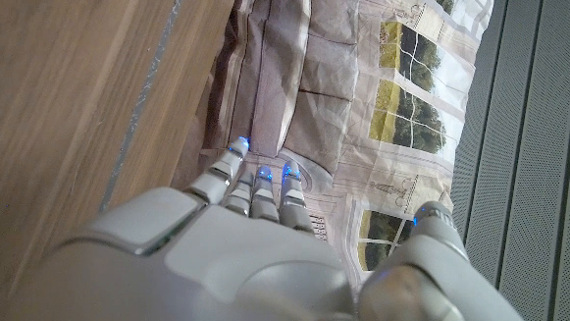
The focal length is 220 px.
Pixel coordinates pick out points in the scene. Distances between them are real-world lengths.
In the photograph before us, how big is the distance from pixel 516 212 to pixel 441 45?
99.0 centimetres

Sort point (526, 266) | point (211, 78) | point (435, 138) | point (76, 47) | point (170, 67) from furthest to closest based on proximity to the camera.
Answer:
point (526, 266) > point (435, 138) > point (211, 78) > point (170, 67) > point (76, 47)

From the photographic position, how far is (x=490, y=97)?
1.421 metres

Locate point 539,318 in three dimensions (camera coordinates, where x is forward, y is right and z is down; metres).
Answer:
(0.904, 1.111, 0.639)

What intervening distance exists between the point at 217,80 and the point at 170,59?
0.752 feet

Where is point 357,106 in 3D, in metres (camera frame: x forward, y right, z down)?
(0.583, 0.195, -0.133)

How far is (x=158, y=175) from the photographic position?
0.429 metres

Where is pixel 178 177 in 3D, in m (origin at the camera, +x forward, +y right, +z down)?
(0.522, -0.252, 0.038)

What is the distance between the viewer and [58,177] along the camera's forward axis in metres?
0.196

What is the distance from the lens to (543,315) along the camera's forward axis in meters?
0.895

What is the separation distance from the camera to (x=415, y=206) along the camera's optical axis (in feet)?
2.015

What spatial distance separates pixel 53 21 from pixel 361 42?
2.141ft

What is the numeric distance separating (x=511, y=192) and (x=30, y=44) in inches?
68.17

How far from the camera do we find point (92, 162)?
233mm

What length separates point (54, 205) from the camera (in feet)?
0.659

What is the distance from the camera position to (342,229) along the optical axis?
0.609m

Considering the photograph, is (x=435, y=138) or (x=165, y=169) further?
(x=435, y=138)

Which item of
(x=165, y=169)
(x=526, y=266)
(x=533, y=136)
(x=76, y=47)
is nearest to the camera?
(x=76, y=47)

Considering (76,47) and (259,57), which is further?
(259,57)

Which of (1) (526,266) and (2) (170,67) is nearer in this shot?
(2) (170,67)

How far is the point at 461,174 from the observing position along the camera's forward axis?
4.716 feet

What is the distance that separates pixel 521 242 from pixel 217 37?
1.571 meters

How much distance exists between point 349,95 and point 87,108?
1.735 feet
